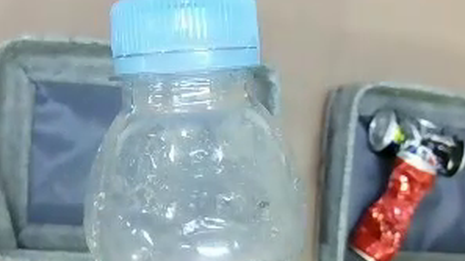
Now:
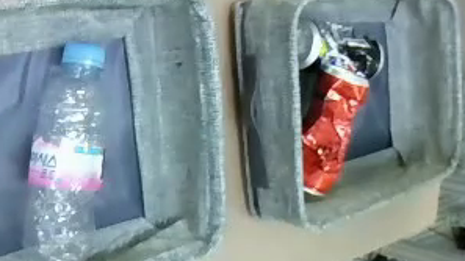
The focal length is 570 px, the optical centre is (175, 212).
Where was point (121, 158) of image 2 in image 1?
hidden
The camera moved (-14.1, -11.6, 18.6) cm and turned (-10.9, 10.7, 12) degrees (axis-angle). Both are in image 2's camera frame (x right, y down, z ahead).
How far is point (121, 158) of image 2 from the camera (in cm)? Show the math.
In image 1: hidden, so can't triangulate
Estimated depth ≈ 38.9 cm
